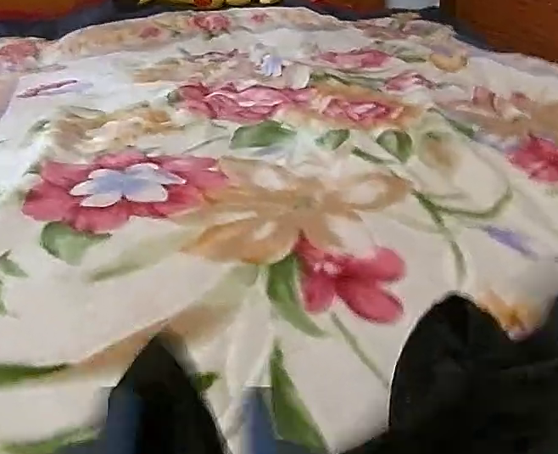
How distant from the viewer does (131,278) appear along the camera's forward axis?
13.24 inches

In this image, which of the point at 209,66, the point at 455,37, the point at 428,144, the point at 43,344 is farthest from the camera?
the point at 455,37

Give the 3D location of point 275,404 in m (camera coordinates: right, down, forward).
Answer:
(0.000, 0.088, 0.253)

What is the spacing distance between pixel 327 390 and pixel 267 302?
0.079 m

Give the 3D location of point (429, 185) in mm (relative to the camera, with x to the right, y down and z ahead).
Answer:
(143, -41, 482)

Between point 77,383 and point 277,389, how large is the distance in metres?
0.106

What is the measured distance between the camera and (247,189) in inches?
18.29

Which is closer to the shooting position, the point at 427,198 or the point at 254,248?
the point at 254,248

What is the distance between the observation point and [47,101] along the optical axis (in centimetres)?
73.2

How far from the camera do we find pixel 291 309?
320mm

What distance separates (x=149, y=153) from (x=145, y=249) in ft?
0.645

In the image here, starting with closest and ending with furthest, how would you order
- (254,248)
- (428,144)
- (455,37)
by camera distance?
(254,248)
(428,144)
(455,37)

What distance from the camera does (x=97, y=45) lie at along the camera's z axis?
1.049 m

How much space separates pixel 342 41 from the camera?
1077 mm

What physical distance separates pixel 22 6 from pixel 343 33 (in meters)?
0.882

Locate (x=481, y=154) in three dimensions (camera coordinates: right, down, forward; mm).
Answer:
(225, -83, 546)

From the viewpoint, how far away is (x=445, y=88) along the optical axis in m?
0.775

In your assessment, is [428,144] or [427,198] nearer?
[427,198]

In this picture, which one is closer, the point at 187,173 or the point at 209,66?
the point at 187,173

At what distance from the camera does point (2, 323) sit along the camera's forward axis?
0.287m

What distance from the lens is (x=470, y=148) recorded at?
56.0 cm

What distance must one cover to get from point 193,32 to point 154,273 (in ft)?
3.054

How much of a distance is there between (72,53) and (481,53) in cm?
85.3
